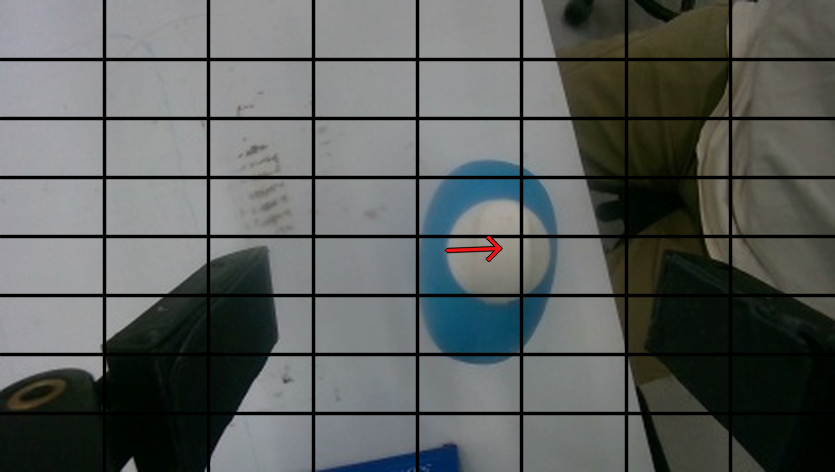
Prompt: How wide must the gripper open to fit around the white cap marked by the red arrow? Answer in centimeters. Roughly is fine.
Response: 3

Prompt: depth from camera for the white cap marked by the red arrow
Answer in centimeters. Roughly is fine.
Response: 13

